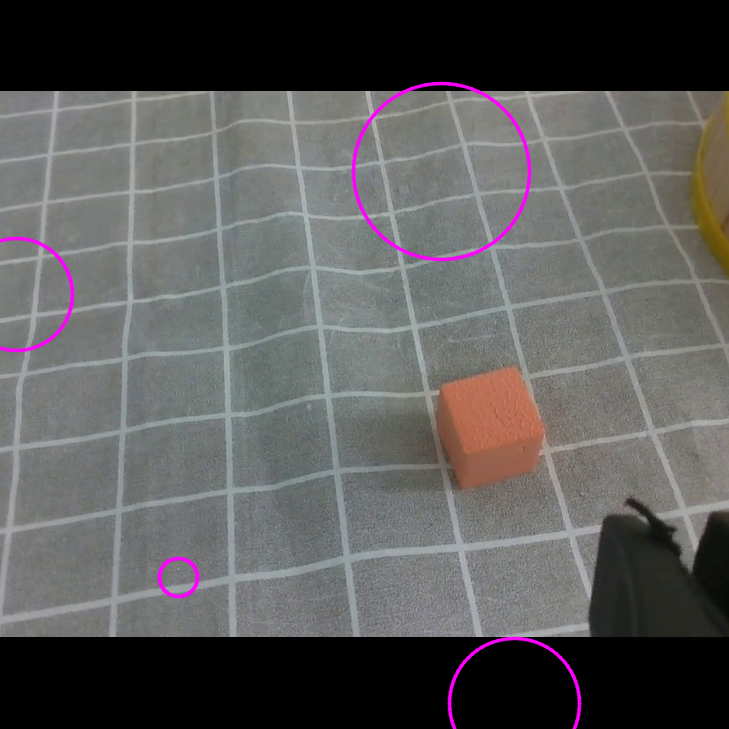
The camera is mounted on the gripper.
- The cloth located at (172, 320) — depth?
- 38.9 centimetres
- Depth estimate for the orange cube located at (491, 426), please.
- 31.2 centimetres
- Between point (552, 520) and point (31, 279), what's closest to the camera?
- point (552, 520)
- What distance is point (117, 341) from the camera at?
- 38.3 centimetres
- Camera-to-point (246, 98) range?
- 47.5 centimetres
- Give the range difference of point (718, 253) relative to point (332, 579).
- 8.1 centimetres
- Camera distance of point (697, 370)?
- 35.8 centimetres
